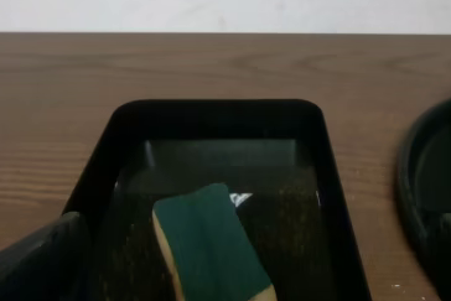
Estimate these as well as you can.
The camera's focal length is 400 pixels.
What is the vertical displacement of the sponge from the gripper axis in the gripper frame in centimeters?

Down: 13cm.

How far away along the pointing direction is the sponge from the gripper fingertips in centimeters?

About 9cm.

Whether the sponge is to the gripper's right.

No.

